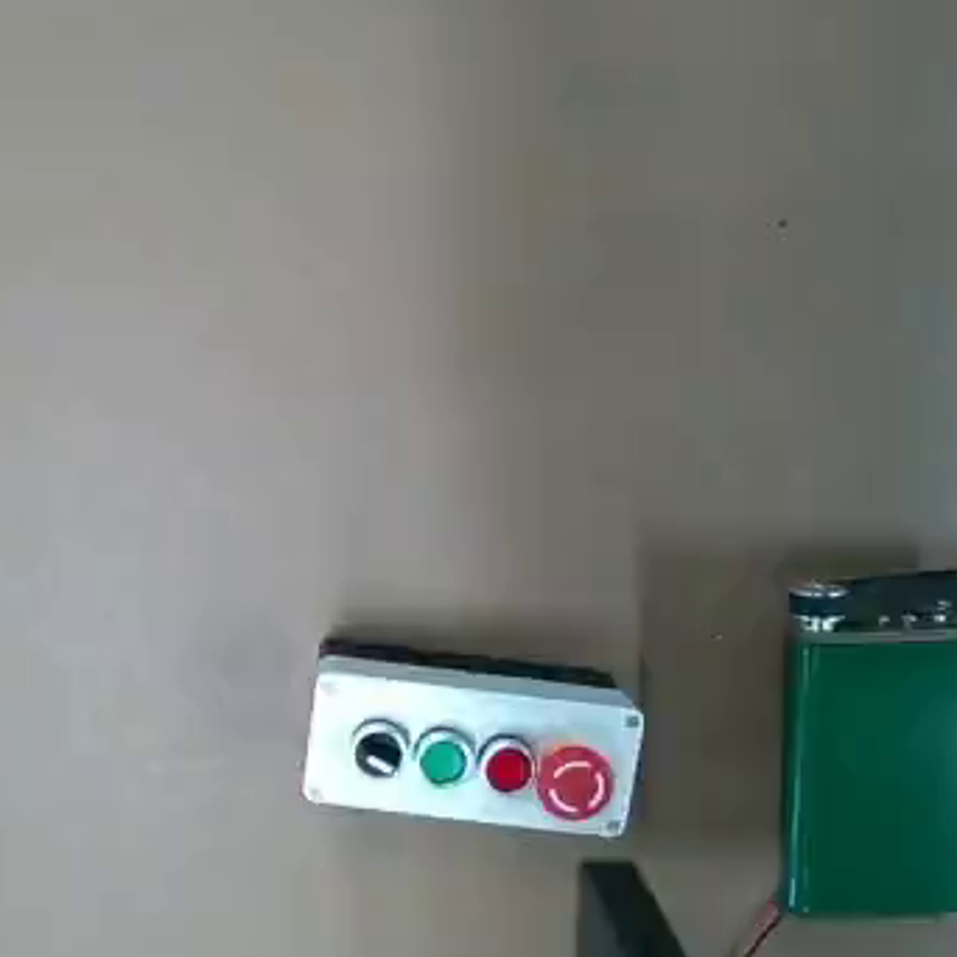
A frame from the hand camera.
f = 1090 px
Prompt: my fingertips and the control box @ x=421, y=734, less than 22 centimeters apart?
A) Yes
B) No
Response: B) No

